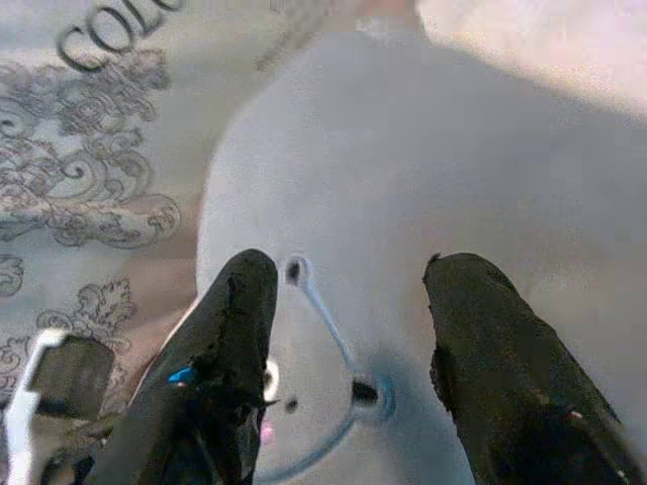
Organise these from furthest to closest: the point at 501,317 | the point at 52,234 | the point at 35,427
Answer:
the point at 52,234, the point at 35,427, the point at 501,317

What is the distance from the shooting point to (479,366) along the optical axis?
0.070 meters

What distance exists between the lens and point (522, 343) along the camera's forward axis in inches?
2.61

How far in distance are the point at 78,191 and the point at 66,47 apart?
17.7 cm

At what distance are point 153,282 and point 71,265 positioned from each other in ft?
0.317

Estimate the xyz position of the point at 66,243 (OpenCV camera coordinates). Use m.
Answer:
(-0.306, 0.001, 0.500)

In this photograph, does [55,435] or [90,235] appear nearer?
[55,435]

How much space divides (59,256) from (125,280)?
0.079 m

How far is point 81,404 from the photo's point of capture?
224 mm

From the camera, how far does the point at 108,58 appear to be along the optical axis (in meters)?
0.529

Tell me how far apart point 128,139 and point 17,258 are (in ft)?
0.622

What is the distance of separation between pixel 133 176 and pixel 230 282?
1.712ft

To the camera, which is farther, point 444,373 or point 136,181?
point 136,181

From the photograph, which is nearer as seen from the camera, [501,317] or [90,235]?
[501,317]

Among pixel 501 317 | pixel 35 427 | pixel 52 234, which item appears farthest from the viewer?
pixel 52 234

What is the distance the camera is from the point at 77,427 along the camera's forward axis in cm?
22.1

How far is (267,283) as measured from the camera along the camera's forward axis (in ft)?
0.300

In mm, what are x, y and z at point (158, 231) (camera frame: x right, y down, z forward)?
(-215, -13, 549)

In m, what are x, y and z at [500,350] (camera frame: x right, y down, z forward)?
(0.029, 0.017, 0.066)

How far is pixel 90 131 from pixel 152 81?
0.105 metres

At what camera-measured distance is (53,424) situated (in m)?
0.214

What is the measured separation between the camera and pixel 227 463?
6.6 centimetres

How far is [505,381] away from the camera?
0.208ft
